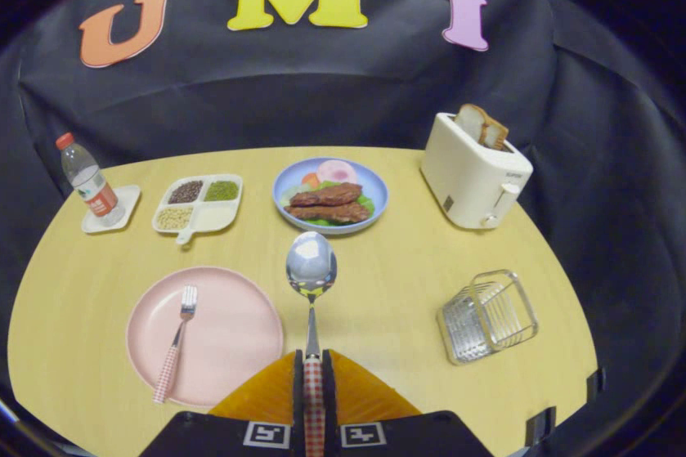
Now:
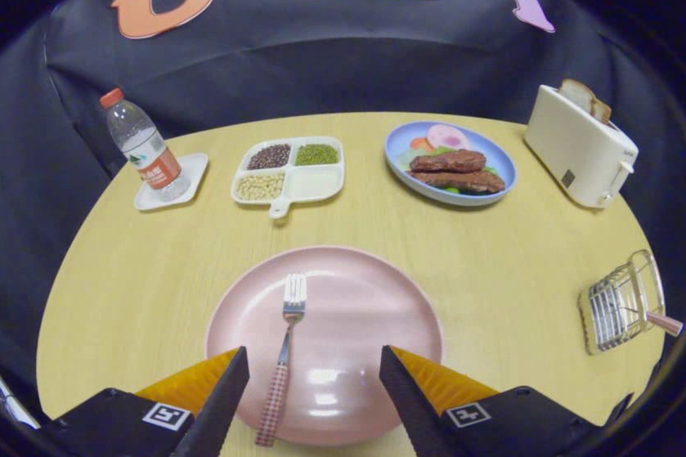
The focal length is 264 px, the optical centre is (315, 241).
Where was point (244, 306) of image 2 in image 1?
[154, 309]
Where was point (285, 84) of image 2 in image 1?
[212, 120]
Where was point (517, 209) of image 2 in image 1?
[385, 235]
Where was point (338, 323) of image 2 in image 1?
[215, 323]
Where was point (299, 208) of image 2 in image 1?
[200, 236]
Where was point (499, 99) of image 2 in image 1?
[412, 125]
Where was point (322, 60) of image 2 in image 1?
[245, 98]
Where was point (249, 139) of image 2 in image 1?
[174, 174]
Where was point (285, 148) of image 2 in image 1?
[199, 184]
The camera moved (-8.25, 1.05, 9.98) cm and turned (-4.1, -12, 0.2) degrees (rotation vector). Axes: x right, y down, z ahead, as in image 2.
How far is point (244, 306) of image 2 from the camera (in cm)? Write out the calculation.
In image 1: (154, 309)
Lens distortion: too large to triangulate
Depth ≈ 25.1 cm
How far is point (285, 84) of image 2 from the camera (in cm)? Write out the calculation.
In image 1: (212, 120)
Lens distortion: too large to triangulate
Depth ≈ 53.2 cm
